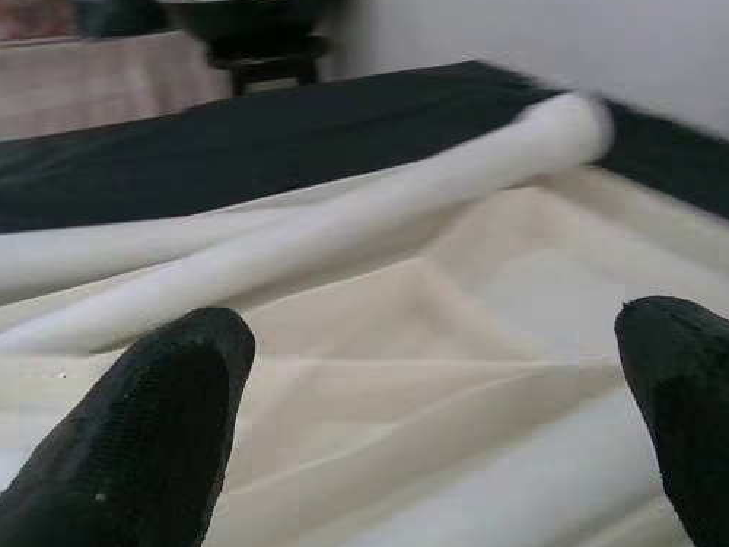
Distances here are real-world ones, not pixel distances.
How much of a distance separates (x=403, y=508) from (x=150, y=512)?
0.159m

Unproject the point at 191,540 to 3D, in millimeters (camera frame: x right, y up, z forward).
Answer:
(-22, -33, 76)

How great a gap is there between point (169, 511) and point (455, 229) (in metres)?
0.303

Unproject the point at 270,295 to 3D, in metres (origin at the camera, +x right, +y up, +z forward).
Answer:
(-0.050, -0.012, 0.320)

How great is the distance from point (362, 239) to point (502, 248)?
0.283 feet

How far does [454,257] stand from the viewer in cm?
34.4

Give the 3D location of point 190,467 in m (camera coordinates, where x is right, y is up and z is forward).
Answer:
(-0.022, -0.025, 0.076)

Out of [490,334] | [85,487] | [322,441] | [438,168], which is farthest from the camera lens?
[438,168]

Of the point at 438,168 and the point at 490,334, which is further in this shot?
the point at 438,168

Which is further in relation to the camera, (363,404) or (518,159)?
(518,159)

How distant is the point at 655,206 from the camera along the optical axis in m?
0.370

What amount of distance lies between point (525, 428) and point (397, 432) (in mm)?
51

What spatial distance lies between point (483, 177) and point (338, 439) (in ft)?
0.666

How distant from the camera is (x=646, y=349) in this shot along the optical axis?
8.8cm

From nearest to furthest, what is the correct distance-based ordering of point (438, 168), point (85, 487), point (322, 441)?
1. point (85, 487)
2. point (322, 441)
3. point (438, 168)

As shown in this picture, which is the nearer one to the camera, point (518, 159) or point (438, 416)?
point (438, 416)

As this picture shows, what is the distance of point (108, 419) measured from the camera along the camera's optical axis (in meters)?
0.067

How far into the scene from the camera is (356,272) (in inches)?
13.24

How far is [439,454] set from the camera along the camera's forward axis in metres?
0.225

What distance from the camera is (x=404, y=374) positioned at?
25.9cm

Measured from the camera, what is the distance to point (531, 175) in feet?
1.237

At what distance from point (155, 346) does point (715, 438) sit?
0.072 m

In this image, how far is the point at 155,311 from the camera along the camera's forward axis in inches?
11.77
